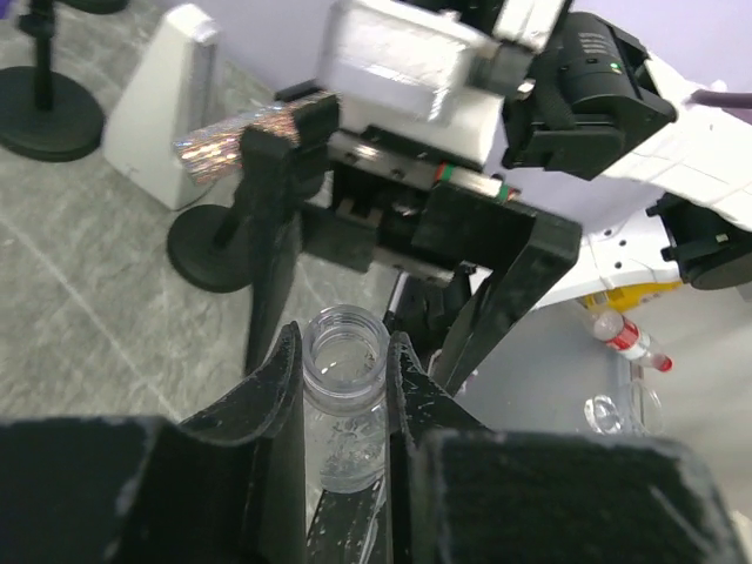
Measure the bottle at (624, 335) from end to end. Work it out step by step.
Real size ≈ 21.5 cm
Edge pixels: (578, 305), (671, 367)
Size in pixels = √((671 − 578)² + (367 − 305)²) = 112 px
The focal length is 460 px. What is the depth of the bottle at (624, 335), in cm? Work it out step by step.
Depth = focal length × real size / size in pixels = 460 × 21.5 / 112 = 88.3 cm
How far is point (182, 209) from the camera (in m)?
0.533
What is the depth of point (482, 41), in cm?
12.2
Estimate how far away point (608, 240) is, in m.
0.452
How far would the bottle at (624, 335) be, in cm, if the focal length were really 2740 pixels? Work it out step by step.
Depth = focal length × real size / size in pixels = 2740 × 21.5 / 112 = 526.0 cm
